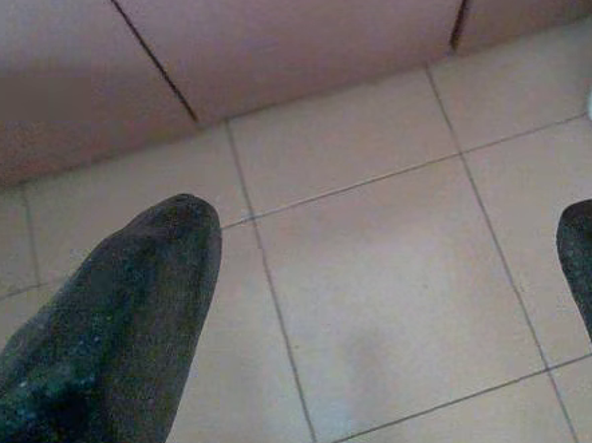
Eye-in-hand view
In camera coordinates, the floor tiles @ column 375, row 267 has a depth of 72 cm.
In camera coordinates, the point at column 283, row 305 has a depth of 72 cm.
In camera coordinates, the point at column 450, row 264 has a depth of 71 cm.
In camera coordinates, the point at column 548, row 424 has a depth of 65 cm.
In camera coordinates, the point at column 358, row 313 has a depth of 70 cm.
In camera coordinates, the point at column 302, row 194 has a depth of 75 cm.
